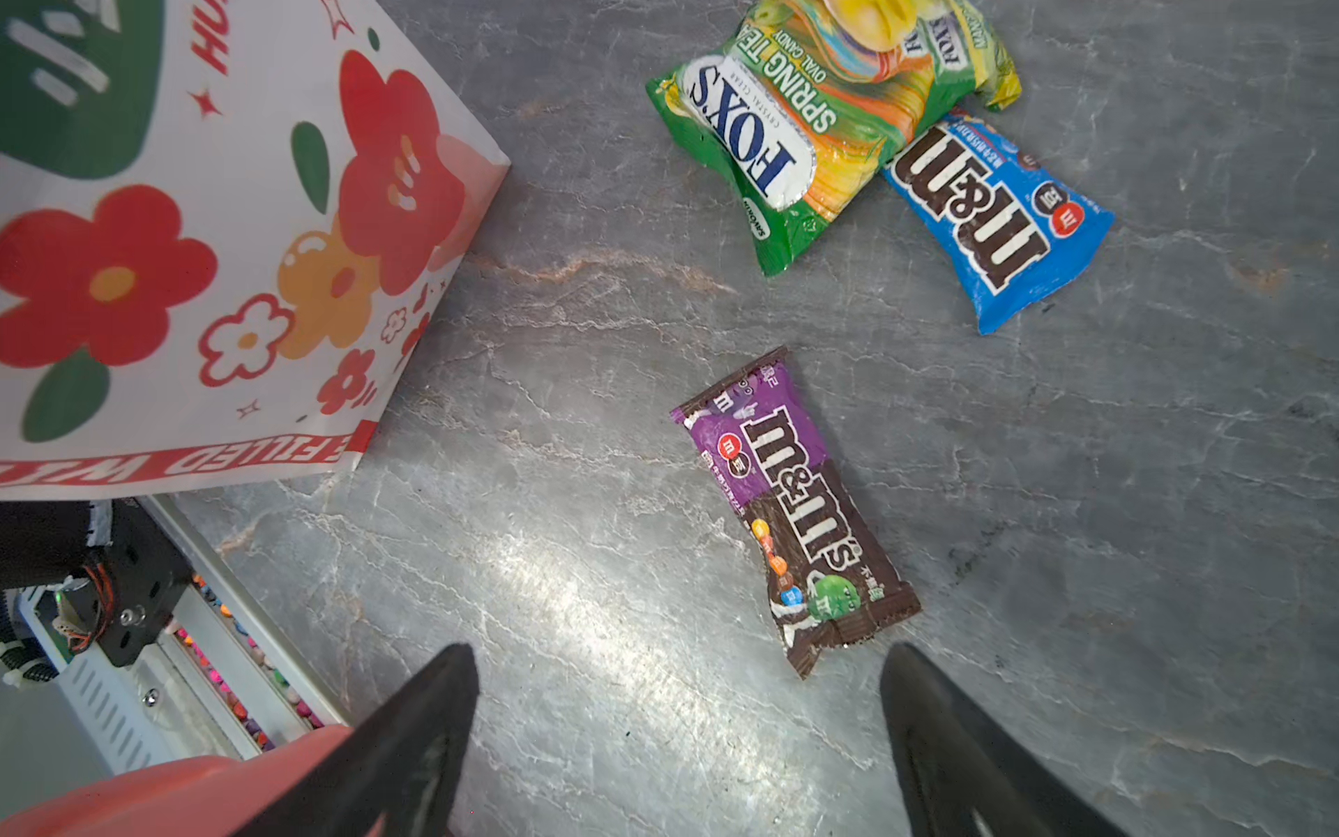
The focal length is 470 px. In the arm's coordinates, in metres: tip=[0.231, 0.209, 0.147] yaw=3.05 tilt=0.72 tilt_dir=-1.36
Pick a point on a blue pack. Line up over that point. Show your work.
Blue pack: pixel (1020, 231)
Spot straight below the gripper: (745, 578)
Gap right in the image ≈ 0.123 m
Gap up in the image ≈ 0.137 m
Image right, in the arm's axes = (cos(yaw), sin(yaw)) = (cos(3.05), sin(3.05)) = (-0.996, 0.091)
Image up, in the arm's axes = (-sin(yaw), cos(yaw)) = (-0.091, -0.996)
Move = gap right × image right + gap up × image up = 0.123 × (-0.996, 0.091) + 0.137 × (-0.091, -0.996) = (-0.135, -0.125) m
Target = tip + move = (0.231, 0.209) + (-0.135, -0.125) = (0.096, 0.084) m
Distance to move = √((-0.135)² + (-0.125)²) = 0.184 m
Already lined up (within 0.02 m)? 0.184 ≥ 0.02, so no
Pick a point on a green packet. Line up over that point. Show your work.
Green packet: pixel (830, 79)
Spot straight below the gripper: (745, 578)
Gap right in the image ≈ 0.049 m
Gap up in the image ≈ 0.206 m
Image right, in the arm's axes = (cos(yaw), sin(yaw)) = (cos(3.05), sin(3.05)) = (-0.996, 0.091)
Image up, in the arm's axes = (-sin(yaw), cos(yaw)) = (-0.091, -0.996)
Move = gap right × image right + gap up × image up = 0.049 × (-0.996, 0.091) + 0.206 × (-0.091, -0.996) = (-0.068, -0.201) m
Target = tip + move = (0.231, 0.209) + (-0.068, -0.201) = (0.163, 0.008) m
Distance to move = √((-0.068)² + (-0.201)²) = 0.212 m
Already lined up (within 0.02 m)? 0.212 ≥ 0.02, so no
